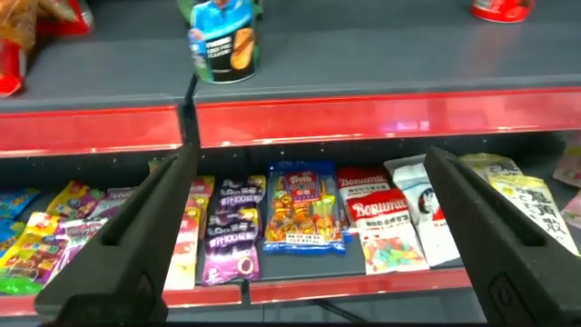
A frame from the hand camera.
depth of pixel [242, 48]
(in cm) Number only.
27.2
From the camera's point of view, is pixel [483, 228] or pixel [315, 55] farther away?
pixel [315, 55]
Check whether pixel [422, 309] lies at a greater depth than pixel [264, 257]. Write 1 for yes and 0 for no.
1
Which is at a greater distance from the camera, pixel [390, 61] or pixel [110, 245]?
pixel [390, 61]
